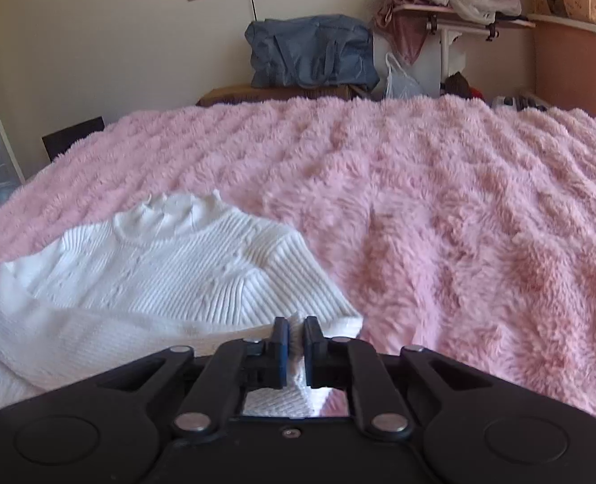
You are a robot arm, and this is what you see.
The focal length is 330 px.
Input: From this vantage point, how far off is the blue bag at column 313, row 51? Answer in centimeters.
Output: I'd say 117.0cm.
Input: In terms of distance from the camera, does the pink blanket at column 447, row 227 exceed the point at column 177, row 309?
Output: Yes.
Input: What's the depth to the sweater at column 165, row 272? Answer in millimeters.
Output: Maybe 283mm.
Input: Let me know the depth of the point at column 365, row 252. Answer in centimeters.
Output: Close to 26.8cm.
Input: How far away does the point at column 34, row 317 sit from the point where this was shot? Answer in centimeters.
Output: 24.3cm or so.
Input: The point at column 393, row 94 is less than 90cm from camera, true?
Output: No.
